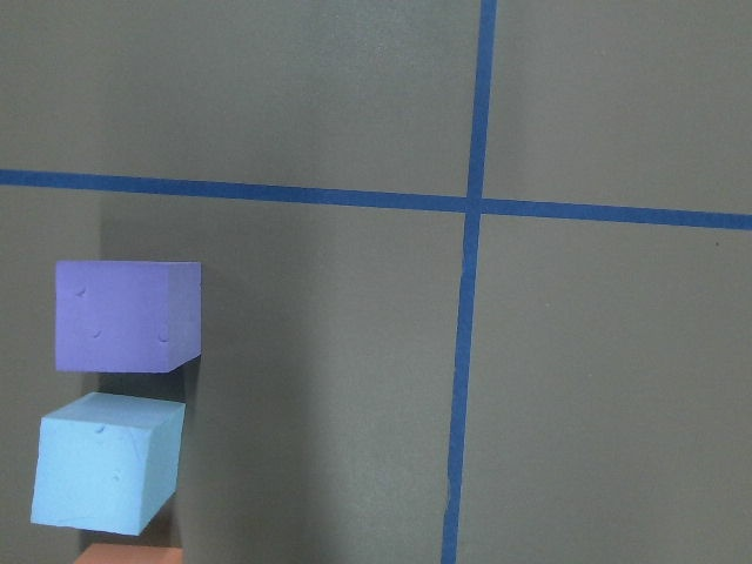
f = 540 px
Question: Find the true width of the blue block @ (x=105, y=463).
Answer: 8.2 cm

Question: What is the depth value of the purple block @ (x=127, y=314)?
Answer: 29.4 cm

